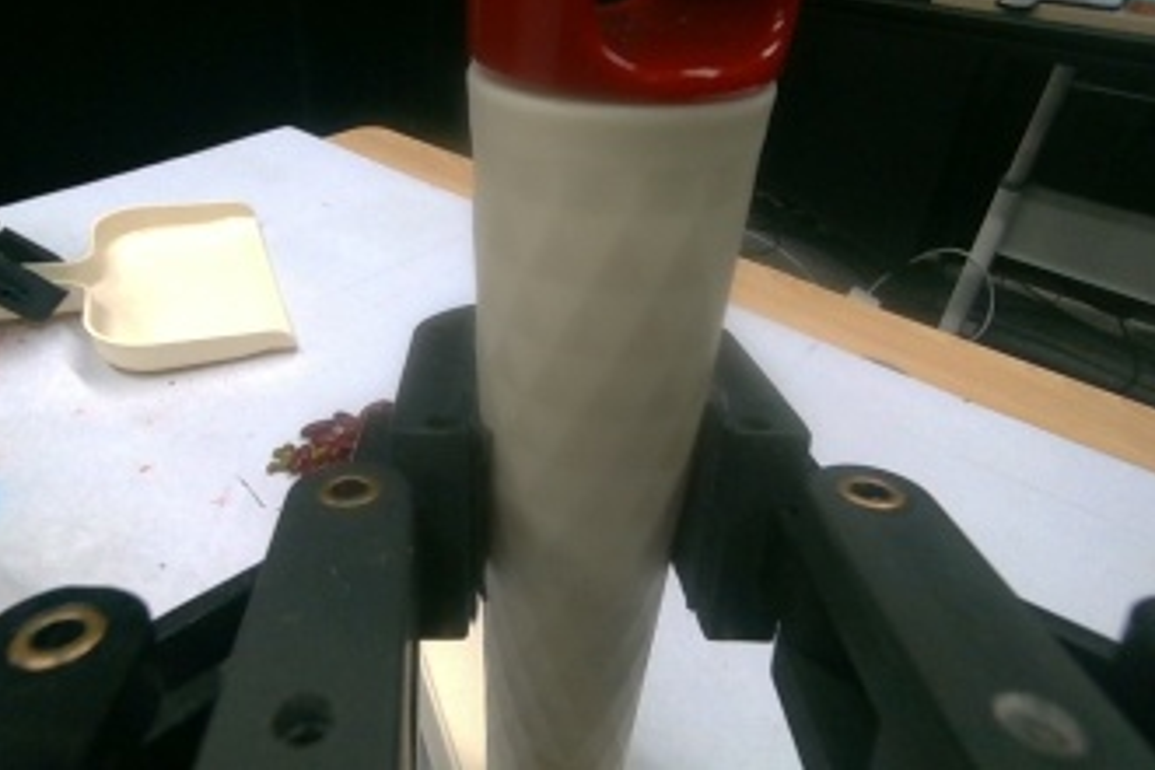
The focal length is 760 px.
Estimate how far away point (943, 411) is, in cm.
38.5
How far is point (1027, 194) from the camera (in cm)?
139.4
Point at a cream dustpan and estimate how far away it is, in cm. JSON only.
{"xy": [173, 288], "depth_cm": 45.7}
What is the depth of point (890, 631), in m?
0.06
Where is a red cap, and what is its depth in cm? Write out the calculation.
Pixel: (687, 43)
Edge pixels: (470, 15), (796, 15)
Span in the image = 796 - 470 = 326 px
Actual span ≈ 2.6 cm
Depth = focal length · actual span / span in the image = 760 · 2.6 / 326 = 6.1 cm
